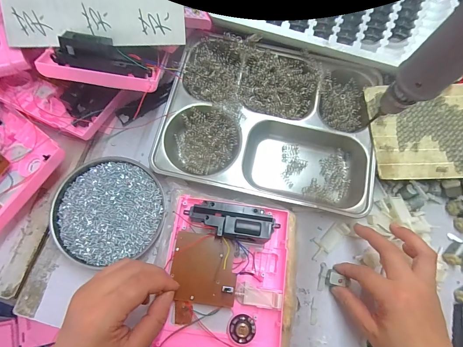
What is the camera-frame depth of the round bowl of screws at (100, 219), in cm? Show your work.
Edge pixels: (50, 212), (164, 212)
True size across the view ≈ 14.5 cm
Size in the image = 164 − 50 = 114 px
Focal length ≈ 280 px
Depth = focal length × true size / size in the image = 280 × 14.5 / 114 = 35.6 cm
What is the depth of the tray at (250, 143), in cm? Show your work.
Edge pixels: (161, 120), (376, 168)
True size across the view ≈ 30.0 cm
Size in the image = √((376 − 161)² + (168 − 120)²) = 220 px
Depth = focal length × true size / size in the image = 280 × 30.0 / 220 = 38.2 cm
